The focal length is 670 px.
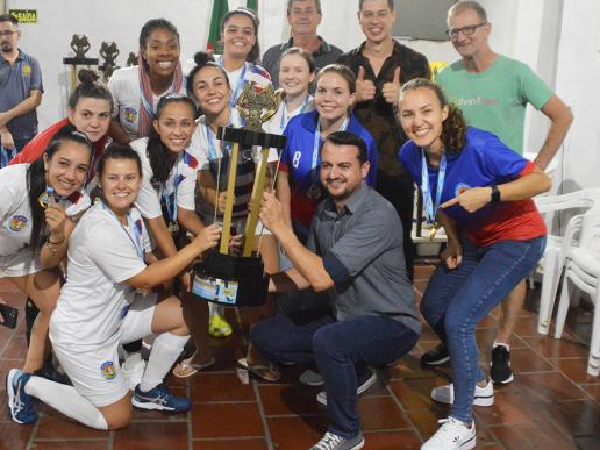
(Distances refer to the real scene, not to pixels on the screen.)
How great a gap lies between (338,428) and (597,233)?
2145mm

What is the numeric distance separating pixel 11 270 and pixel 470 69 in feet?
7.56

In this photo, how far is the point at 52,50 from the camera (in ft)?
20.5

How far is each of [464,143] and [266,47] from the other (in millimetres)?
4471

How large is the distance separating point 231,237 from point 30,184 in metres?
0.78

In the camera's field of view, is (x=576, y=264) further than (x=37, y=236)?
Yes

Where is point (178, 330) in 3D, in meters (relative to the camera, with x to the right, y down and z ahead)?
(-0.51, 0.44, 2.85)

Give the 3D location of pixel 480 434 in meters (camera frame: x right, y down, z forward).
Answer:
(0.73, 0.84, 2.78)

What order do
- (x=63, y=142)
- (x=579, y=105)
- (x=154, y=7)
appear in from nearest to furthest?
1. (x=63, y=142)
2. (x=579, y=105)
3. (x=154, y=7)

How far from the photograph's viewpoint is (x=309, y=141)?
9.62 ft

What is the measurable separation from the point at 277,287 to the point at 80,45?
421cm

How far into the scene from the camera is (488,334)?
153 inches

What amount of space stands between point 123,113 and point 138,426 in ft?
4.82

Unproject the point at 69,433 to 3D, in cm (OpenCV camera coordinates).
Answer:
(-90, 81, 266)

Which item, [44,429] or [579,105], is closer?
[44,429]

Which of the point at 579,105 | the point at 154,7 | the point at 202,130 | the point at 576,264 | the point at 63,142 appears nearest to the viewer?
the point at 63,142

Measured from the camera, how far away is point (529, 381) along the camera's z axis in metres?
3.28

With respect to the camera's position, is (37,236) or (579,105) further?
(579,105)

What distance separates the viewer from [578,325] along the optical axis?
411cm

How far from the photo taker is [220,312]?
374 centimetres

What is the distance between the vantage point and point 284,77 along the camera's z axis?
3016 millimetres

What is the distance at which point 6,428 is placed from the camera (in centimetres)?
266

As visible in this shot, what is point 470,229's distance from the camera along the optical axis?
2.80 m
